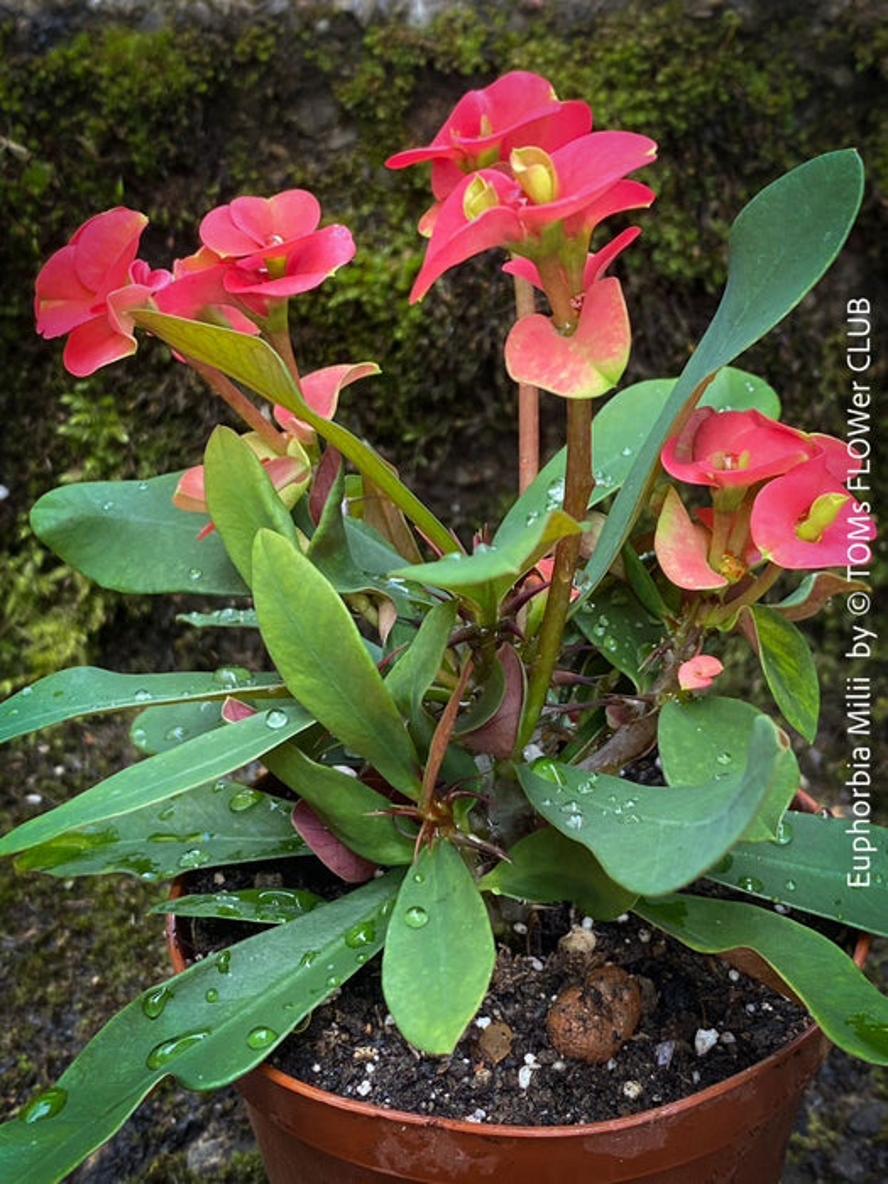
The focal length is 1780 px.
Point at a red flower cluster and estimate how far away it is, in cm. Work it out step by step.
Pixel: (537, 220)
Edge pixels: (496, 82), (591, 396)
Apparent span = √((591 − 496)² + (396 − 82)²) = 328 px
True span ≈ 5.0 cm
Depth = focal length × true span / apparent span = 1780 × 5.0 / 328 = 27.1 cm
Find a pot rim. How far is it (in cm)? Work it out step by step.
Pixel: (509, 1129)
Edge pixels: (246, 1073), (824, 1042)
Apparent span = √((824 − 246)² + (1073 − 1042)²) = 579 px
True span ≈ 9.7 cm
Depth = focal length × true span / apparent span = 1780 × 9.7 / 579 = 29.8 cm
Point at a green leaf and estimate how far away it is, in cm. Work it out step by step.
Pixel: (748, 305)
Edge pixels: (575, 606), (846, 149)
Apparent span = √((846 − 575)² + (606 − 149)²) = 531 px
True span ≈ 8.6 cm
Depth = focal length × true span / apparent span = 1780 × 8.6 / 531 = 28.8 cm
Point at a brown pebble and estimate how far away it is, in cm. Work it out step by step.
Pixel: (594, 1015)
Edge pixels: (560, 1052), (630, 975)
Apparent span = √((630 − 560)² + (1052 − 975)²) = 104 px
True span ≈ 1.9 cm
Depth = focal length × true span / apparent span = 1780 × 1.9 / 104 = 32.5 cm
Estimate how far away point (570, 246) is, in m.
0.275
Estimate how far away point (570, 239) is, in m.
0.275
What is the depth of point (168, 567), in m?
0.335
